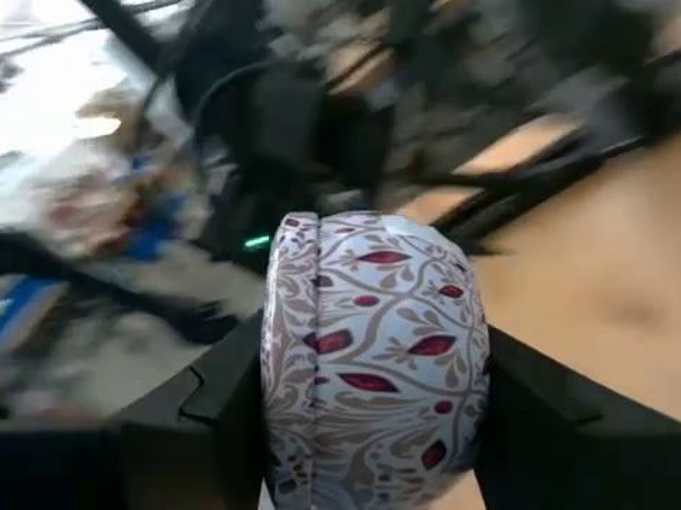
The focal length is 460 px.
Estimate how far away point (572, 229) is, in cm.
46.9
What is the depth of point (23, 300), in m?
3.050
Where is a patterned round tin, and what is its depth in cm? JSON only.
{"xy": [376, 355], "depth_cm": 7.3}
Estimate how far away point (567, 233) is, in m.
0.469
